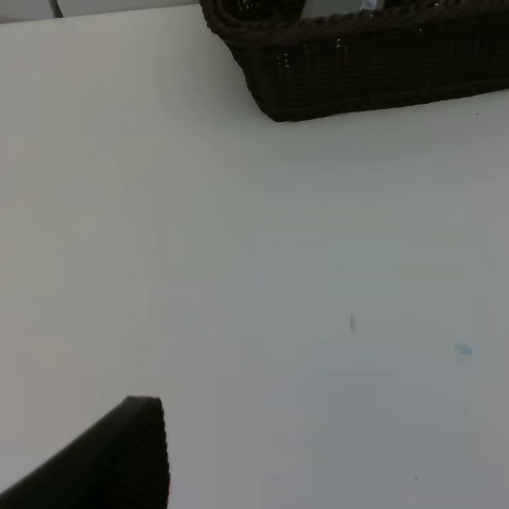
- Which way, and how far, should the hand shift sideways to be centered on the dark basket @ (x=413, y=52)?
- 6cm right.
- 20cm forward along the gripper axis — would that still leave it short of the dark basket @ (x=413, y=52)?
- Yes.
